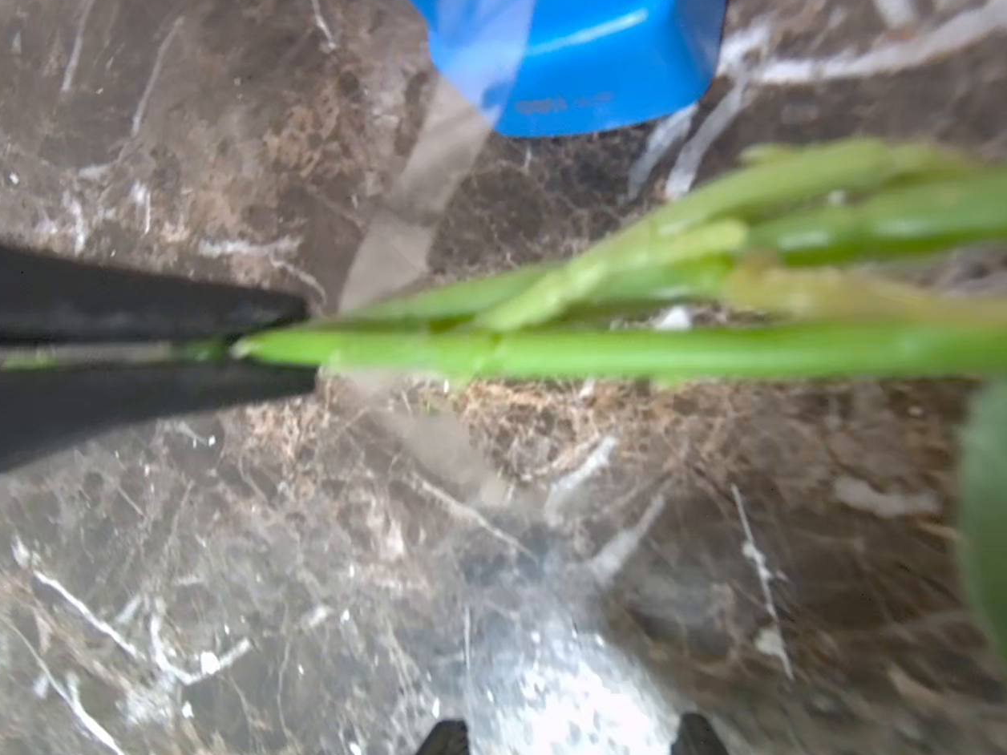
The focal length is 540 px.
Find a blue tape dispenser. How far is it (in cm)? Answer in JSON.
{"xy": [580, 47], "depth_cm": 9.0}
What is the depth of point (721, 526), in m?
0.106
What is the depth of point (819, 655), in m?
0.099
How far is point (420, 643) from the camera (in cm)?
14.1
